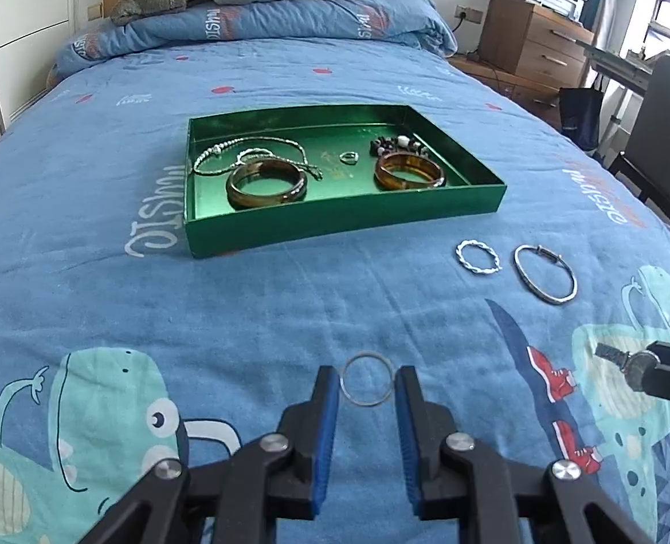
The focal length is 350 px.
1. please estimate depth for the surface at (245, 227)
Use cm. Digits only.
26
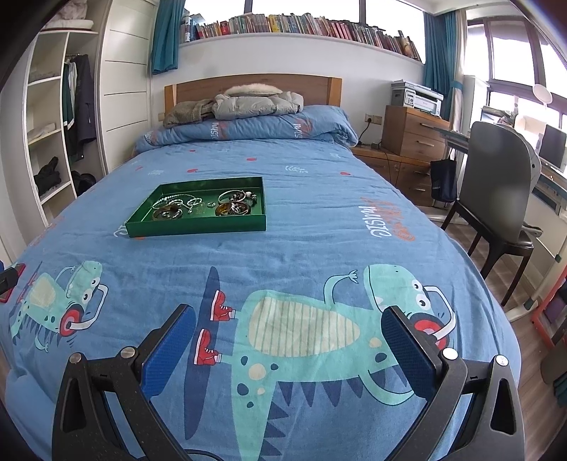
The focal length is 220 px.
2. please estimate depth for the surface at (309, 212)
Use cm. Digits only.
49
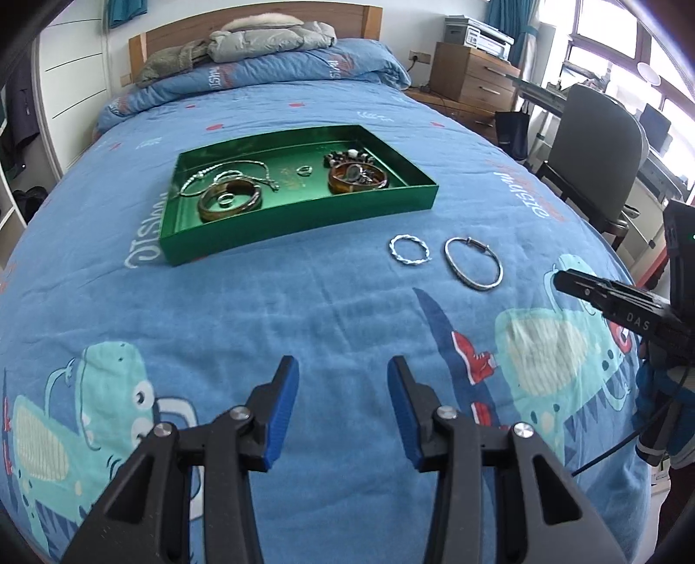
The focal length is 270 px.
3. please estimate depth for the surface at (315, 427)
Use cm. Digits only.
16
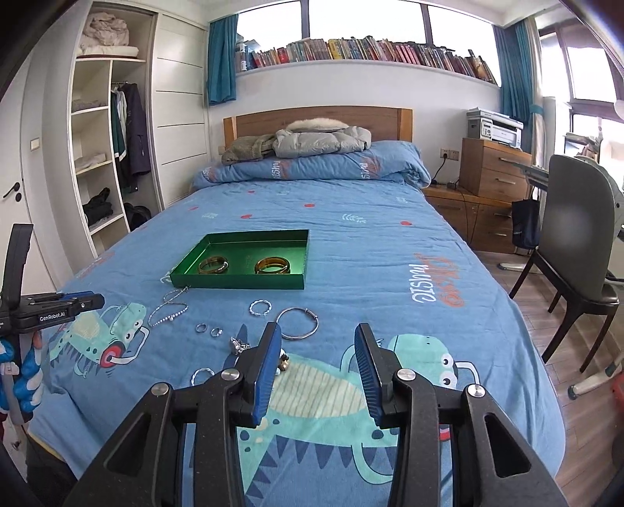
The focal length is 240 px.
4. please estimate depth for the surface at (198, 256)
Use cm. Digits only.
59
